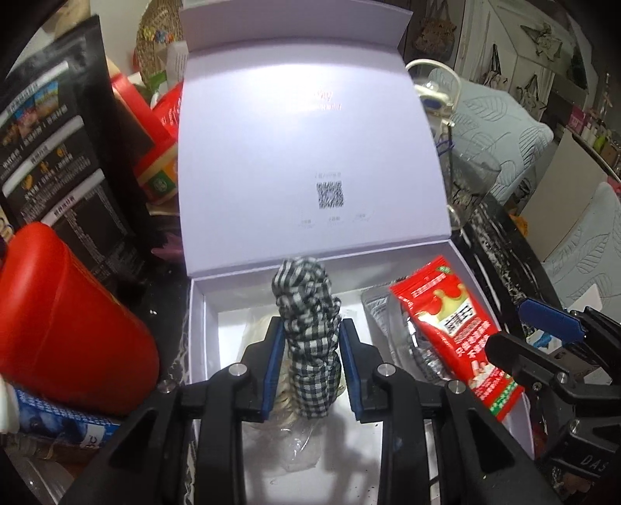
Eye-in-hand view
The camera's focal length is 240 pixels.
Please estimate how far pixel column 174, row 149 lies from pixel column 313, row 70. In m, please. I get 0.137 m.
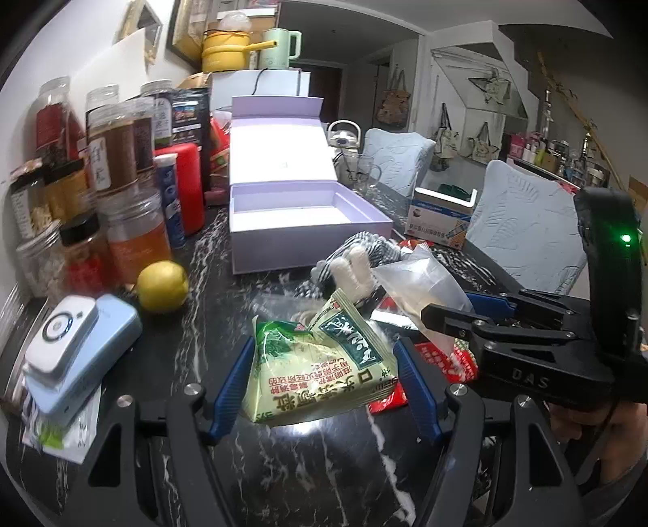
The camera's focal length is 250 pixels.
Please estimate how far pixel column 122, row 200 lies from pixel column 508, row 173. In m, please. I get 0.912 m.
